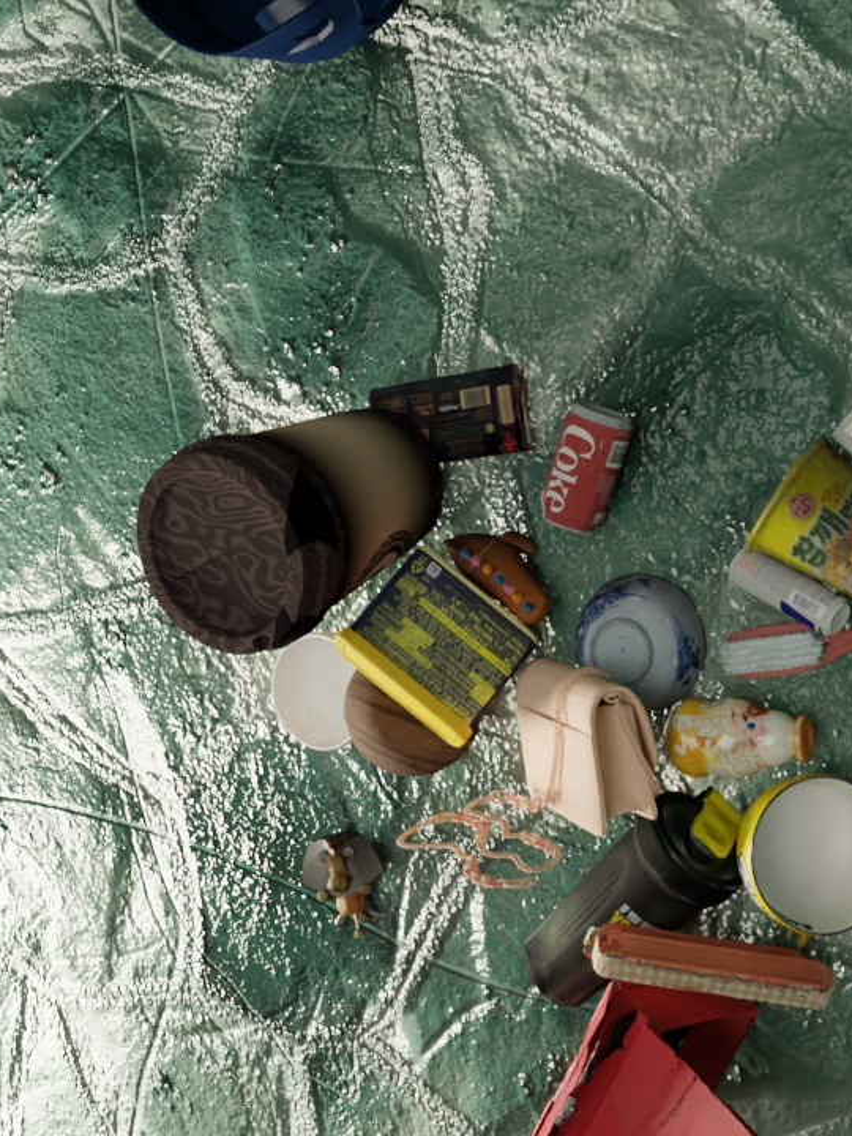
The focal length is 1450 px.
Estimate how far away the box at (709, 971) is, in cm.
109.7
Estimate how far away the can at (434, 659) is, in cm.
119.4
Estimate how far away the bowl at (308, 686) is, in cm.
130.3
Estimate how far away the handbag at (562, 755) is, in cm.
110.7
